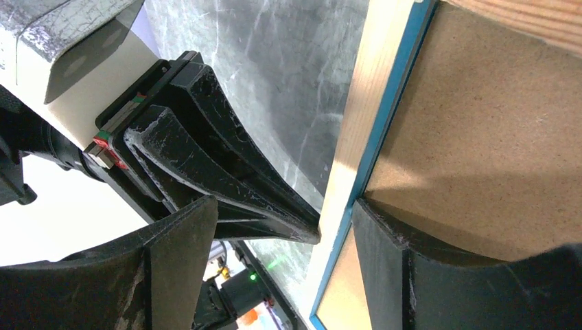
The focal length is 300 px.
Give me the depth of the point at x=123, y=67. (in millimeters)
137

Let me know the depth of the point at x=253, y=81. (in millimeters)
223

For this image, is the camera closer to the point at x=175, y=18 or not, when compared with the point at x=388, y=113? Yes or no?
no

